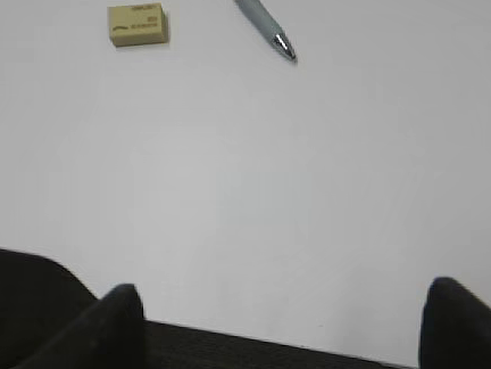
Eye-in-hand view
Work out where to send the fingers, relative to themselves, to reach the eraser. Answer in millimetres. A rough figure will do. Just the number. Positive means right and up and forward.
(-82, +33, +250)
Sideways move to line up with the pen at pixel (264, 24), please. Answer in millimetres. A rough figure will do. Just the number. Count right as positive.
-8
how far do the fingers have to go forward to get to the pen at pixel (264, 24)
Answer in millimetres. A rough figure will do. Just the number.
251
